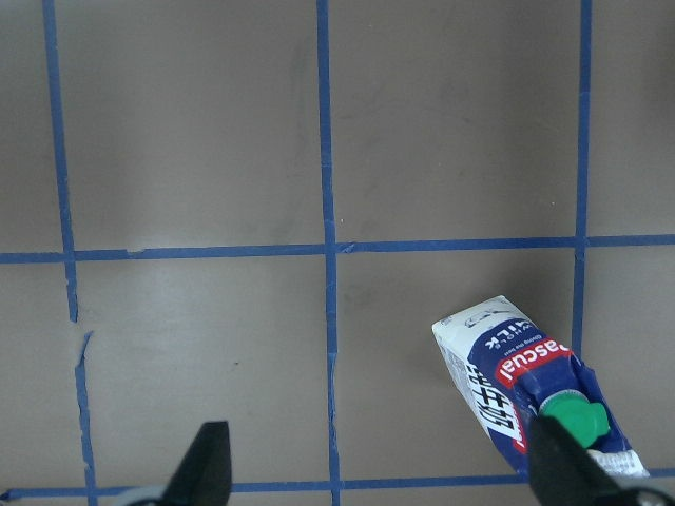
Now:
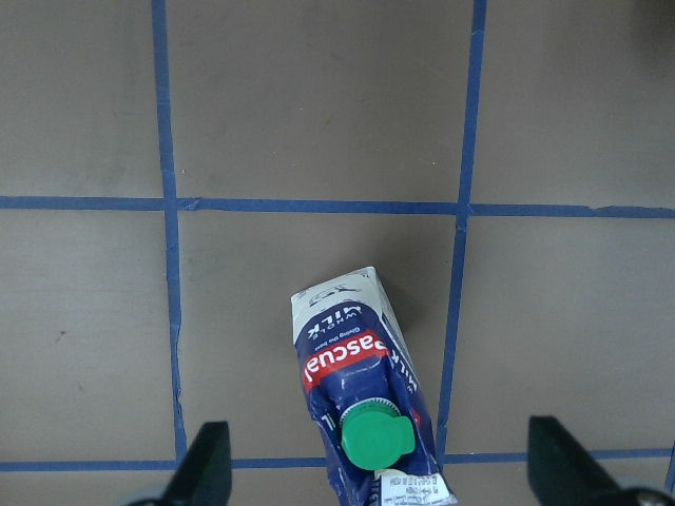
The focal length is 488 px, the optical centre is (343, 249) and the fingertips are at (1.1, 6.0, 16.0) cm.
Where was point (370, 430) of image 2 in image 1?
[570, 415]
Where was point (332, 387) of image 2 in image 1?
[529, 383]
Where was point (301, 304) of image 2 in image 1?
[452, 327]
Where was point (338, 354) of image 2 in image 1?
[528, 357]
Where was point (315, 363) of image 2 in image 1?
[510, 364]
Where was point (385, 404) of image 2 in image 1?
[577, 394]
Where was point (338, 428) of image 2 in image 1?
[539, 416]
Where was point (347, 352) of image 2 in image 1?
[537, 354]
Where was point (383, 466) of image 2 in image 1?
[584, 446]
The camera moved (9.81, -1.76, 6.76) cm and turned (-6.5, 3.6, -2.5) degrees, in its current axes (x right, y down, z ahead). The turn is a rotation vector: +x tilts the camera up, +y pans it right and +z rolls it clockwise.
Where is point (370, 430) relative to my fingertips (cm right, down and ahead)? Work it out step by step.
In image 1: (570, 415)
Lens distortion: small
Corrected for the turn = (570, 415) rotated by (6.5, -3.6, 2.5) degrees = (521, 360)
Shift in x = 521 − 370 = 151 px
Pixels from centre = 521 − 343 = 178 px
Depth = (focal length × move right − pixels from centre × move ahead) / shift = (488 × 9.81 − 178 × 6.76) / 151 = (4787.28 − 1203.28) / 151 = 3584 / 151 = 23.7 cm
Right of the camera = (x − centre x) × depth / focal length = (370 − 343) × 23.7 / 488 = 1.3 cm
Down from the camera = (y − centre y) × depth / focal length = (430 − 249) × 23.7 / 488 = 8.8 cm
Offset = (right, down, depth) − fingertips = (1.3, 8.8, 23.7) − (1.1, 6.0, 16.0) = (0.2, 2.8, 7.7) cm
Would closing now pinch that exact spot? no
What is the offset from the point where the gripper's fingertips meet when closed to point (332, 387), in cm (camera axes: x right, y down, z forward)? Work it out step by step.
In image 1: (529, 383)
Lens distortion: small
Corrected for the turn = (529, 383) rotated by (6.5, -3.6, 2.5) degrees = (486, 330)
Shift in x = 486 − 332 = 154 px
Pixels from centre = 486 − 343 = 143 px
Depth = (focal length × move right − pixels from centre × move ahead) / shift = (488 × 9.81 − 143 × 6.76) / 154 = (4787.28 − 966.68) / 154 = 3820.6 / 154 = 24.8 cm
Right of the camera = (x − centre x) × depth / focal length = (332 − 343) × 24.8 / 488 = -0.6 cm
Down from the camera = (y − centre y) × depth / focal length = (387 − 249) × 24.8 / 488 = 7.0 cm
Offset = (right, down, depth) − fingertips = (-0.6, 7.0, 24.8) − (1.1, 6.0, 16.0) = (-1.7, 1.0, 8.8) cm
Would closing now pinch that exact spot? no
